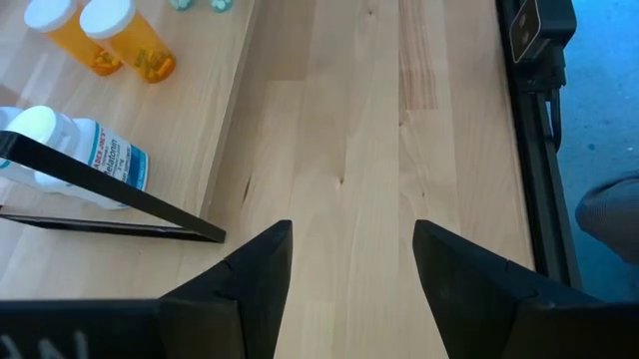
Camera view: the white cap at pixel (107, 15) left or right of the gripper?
Left
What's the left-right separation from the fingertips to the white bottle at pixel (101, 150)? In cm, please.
16.5 centimeters left
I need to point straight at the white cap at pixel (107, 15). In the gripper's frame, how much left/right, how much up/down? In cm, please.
18.3 centimeters left and 9.4 centimeters up
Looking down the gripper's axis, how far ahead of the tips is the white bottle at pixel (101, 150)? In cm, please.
12.0 centimeters
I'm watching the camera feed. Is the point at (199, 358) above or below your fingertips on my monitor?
Below
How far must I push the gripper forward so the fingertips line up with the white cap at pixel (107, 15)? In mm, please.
188 millimeters
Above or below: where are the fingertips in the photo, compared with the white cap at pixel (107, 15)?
Below
